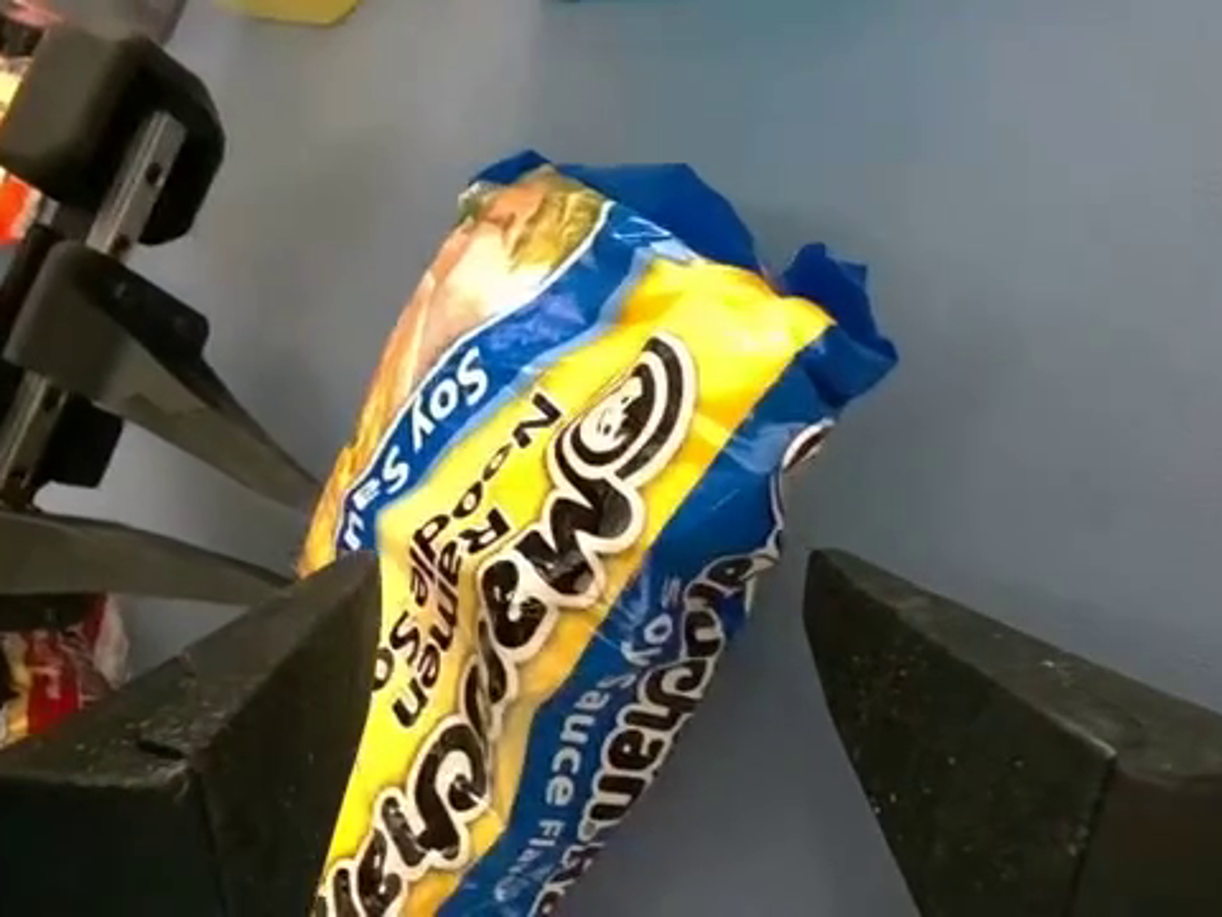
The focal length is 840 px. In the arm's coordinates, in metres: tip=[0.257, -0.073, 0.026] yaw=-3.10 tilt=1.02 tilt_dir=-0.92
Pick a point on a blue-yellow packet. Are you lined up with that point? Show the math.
Blue-yellow packet: pixel (609, 383)
Where the gripper would land, going straight down: (620, 596)
Gap right in the image ~ 0.005 m
Gap up in the image ~ 0.027 m
Image right, in the arm's axes = (cos(yaw), sin(yaw)) = (cos(-3.10), sin(-3.10)) = (-0.999, -0.042)
Image up, in the arm's axes = (-sin(yaw), cos(yaw)) = (0.042, -0.999)
Move = gap right * image right + gap up * image up = 0.005 * (-0.999, -0.042) + 0.027 * (0.042, -0.999) = (-0.004, -0.027) m
Goal = tip + move = (0.257, -0.073) + (-0.004, -0.027) = (0.253, -0.100) m
Distance to move = sqrt((-0.004)**2 + (-0.027)**2) = 0.027 m
Lined up (within 0.02 m)? 0.027 >= 0.02, so no
